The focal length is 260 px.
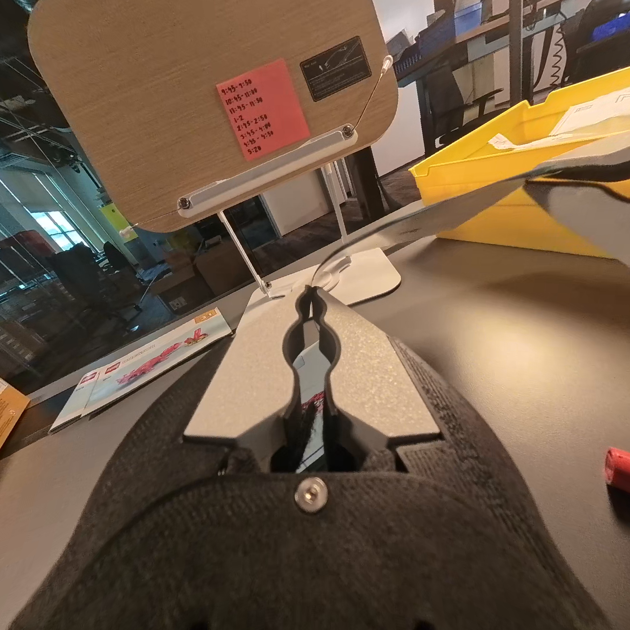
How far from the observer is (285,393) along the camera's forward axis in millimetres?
75

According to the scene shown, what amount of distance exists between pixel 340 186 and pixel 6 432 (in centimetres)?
437.8

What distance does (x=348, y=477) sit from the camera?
2.08 inches

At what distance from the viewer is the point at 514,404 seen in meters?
0.156

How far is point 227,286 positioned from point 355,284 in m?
2.589

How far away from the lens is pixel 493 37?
1.605m

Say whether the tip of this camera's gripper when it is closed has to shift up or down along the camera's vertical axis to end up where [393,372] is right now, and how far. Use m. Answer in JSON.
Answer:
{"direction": "down", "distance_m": 0.033}

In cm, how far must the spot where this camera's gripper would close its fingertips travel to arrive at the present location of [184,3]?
33.9

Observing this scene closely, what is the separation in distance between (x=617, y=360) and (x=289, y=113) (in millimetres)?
349

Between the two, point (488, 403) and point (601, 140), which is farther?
point (488, 403)

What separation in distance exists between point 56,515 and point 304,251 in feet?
9.377

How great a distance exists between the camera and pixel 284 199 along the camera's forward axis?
3.816 m

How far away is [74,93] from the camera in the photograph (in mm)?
270

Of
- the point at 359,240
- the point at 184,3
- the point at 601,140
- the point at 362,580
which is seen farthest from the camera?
the point at 184,3

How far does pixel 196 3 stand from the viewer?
263mm

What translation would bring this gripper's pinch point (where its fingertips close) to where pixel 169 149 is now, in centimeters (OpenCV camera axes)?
(-15.9, -16.5, 13.5)

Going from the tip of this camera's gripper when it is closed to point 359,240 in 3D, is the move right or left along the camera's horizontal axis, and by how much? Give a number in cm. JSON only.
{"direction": "right", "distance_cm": 2.6}

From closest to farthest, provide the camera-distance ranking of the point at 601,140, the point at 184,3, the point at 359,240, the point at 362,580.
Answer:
1. the point at 362,580
2. the point at 601,140
3. the point at 359,240
4. the point at 184,3

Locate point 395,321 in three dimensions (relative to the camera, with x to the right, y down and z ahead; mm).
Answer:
(79, 6, 261)

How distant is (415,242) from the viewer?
397 mm

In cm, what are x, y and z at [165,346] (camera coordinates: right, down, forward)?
(-22.7, 4.8, 40.2)

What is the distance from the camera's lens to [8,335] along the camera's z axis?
2.757 metres

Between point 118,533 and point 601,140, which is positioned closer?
point 118,533

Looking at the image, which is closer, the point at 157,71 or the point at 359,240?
the point at 359,240

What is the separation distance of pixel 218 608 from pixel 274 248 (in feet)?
12.161

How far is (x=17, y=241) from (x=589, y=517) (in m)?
5.624

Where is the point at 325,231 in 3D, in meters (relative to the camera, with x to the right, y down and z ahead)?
(0.125, -1.047, 3.302)
